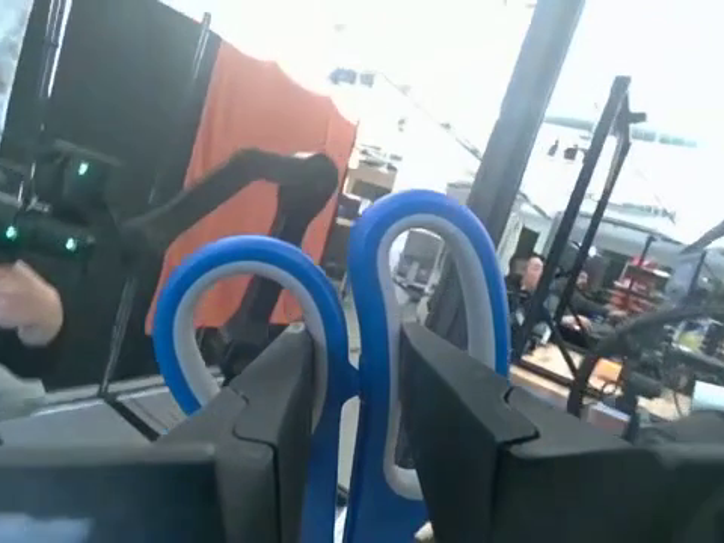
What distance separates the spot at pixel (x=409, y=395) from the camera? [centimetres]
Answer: 9.6 cm.
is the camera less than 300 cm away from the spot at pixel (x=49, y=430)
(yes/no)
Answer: Yes.
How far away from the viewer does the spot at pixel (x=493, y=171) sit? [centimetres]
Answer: 49.4 cm.
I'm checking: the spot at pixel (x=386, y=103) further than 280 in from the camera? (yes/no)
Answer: No.
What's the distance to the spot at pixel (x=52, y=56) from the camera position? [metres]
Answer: 1.407 m.
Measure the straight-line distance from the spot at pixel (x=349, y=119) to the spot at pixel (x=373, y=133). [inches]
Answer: 50.3 in.
